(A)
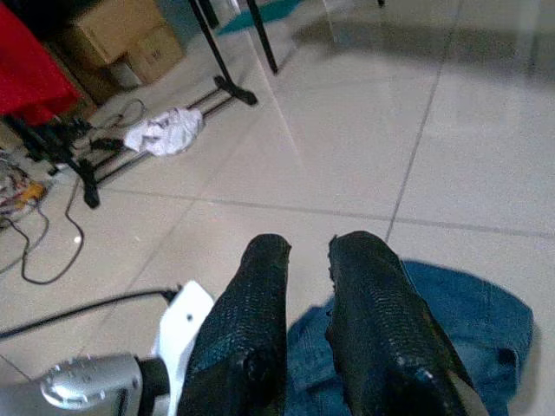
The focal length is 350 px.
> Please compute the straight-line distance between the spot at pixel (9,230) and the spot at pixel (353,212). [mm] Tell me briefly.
~1281 mm
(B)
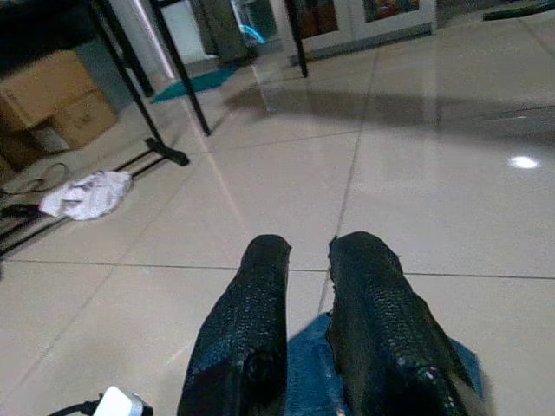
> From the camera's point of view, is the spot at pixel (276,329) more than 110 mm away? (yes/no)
no
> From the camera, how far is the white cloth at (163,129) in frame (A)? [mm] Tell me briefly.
Close to 1343 mm.
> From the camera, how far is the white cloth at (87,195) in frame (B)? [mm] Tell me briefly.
About 1227 mm.
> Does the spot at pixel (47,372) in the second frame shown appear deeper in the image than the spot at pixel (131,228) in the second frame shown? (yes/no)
no
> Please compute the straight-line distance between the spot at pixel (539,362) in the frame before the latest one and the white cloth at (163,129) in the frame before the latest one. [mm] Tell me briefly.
Somewhere around 1277 mm.
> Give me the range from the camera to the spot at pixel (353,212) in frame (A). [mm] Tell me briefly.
792 mm, roughly.
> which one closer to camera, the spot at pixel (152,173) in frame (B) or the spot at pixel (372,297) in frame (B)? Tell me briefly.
That's the spot at pixel (372,297) in frame (B).
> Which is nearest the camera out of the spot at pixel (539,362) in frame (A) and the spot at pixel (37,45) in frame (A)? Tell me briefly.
Should be the spot at pixel (539,362) in frame (A).
